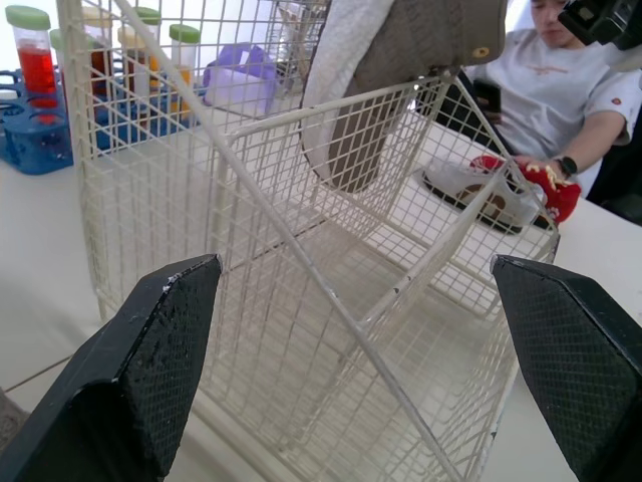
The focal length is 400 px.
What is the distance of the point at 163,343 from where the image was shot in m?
0.066

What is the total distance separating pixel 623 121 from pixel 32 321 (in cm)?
121.9

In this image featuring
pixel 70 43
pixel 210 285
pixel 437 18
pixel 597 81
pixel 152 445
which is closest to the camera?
pixel 152 445

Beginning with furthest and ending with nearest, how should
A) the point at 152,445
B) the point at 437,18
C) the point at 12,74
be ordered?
the point at 12,74 > the point at 437,18 > the point at 152,445

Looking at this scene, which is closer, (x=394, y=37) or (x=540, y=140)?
(x=394, y=37)

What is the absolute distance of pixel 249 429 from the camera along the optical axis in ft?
0.793

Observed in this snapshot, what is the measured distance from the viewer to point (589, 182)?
1.066 m

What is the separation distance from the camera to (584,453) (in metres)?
0.066

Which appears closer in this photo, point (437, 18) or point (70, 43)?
point (70, 43)

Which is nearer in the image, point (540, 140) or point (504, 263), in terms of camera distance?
point (504, 263)

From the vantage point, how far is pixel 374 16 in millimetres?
226

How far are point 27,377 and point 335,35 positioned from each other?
0.273 meters

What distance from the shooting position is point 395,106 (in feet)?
0.913

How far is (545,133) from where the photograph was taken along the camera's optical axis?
3.430 feet

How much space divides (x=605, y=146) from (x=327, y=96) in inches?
38.85

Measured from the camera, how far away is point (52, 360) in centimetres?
24.2

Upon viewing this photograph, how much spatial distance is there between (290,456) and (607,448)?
0.210 meters

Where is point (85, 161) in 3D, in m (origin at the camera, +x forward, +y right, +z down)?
(0.192, -0.118, -0.039)

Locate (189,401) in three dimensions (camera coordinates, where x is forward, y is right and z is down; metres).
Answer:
(0.077, -0.027, 0.032)

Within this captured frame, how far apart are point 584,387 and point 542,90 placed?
47.76 inches

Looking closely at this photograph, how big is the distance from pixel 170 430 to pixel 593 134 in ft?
3.781

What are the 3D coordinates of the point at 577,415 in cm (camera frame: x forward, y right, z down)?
(6.8, 4.4, 3.0)

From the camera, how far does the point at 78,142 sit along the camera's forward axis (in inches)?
7.28
